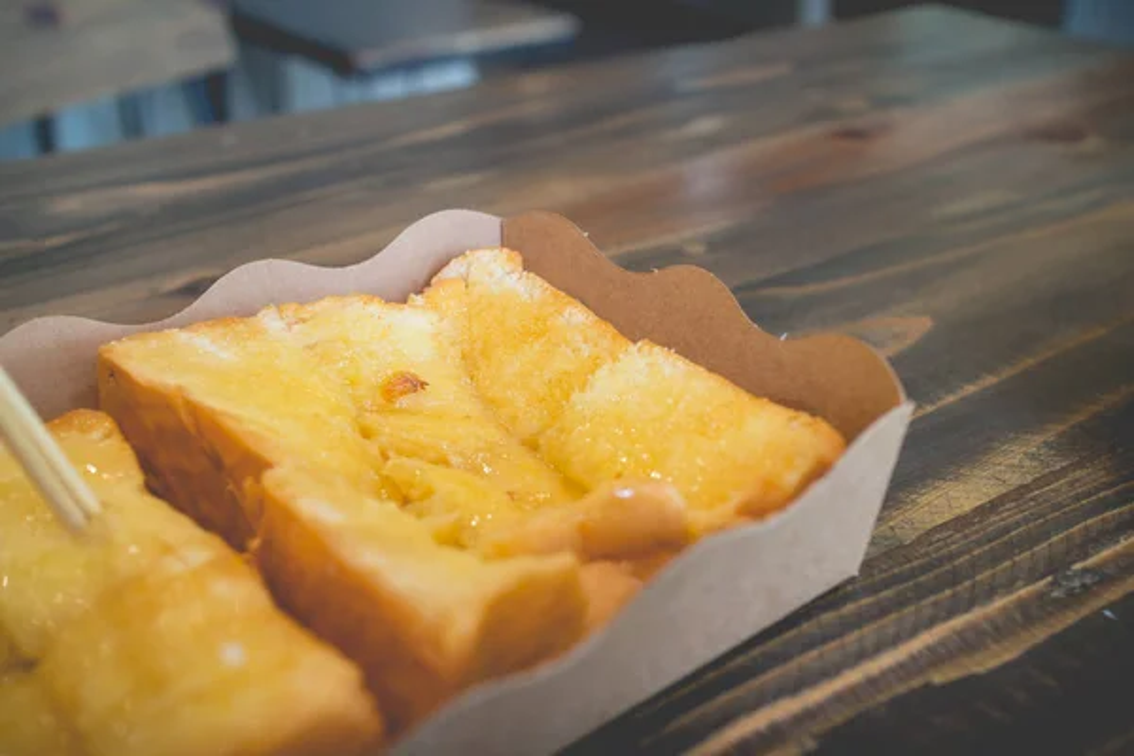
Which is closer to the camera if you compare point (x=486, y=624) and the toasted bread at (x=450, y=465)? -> point (x=486, y=624)
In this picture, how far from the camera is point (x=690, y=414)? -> 27.8cm
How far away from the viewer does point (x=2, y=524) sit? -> 25.6cm
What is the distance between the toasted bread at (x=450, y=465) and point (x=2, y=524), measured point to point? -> 7.4cm
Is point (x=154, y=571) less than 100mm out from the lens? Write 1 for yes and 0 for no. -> 0
